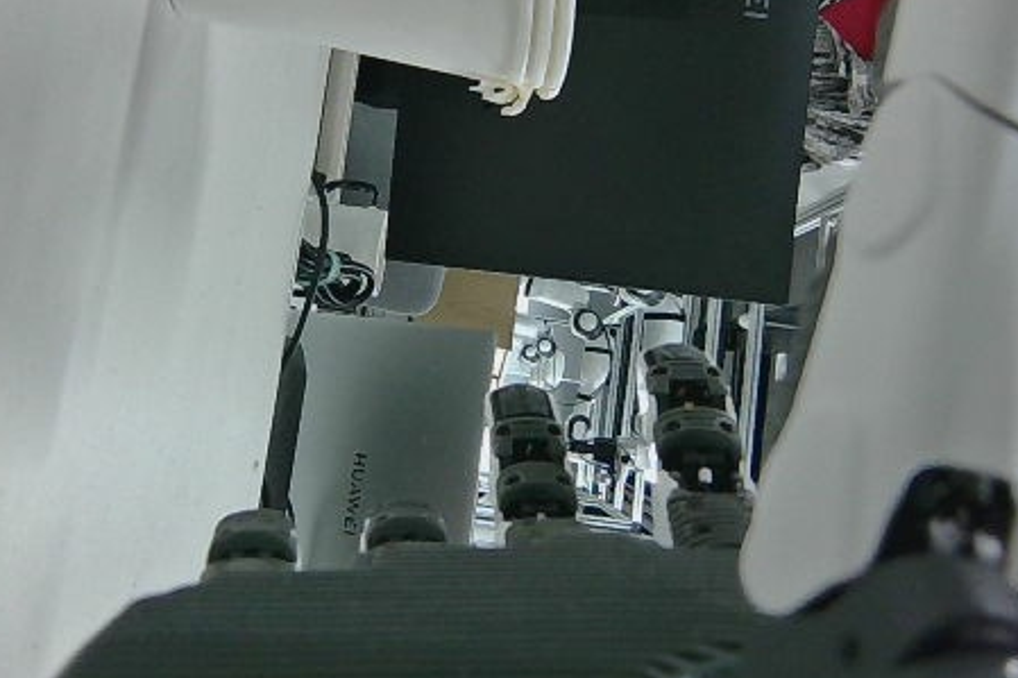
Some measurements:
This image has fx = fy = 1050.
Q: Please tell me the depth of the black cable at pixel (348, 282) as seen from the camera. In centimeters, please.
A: 76.7 cm
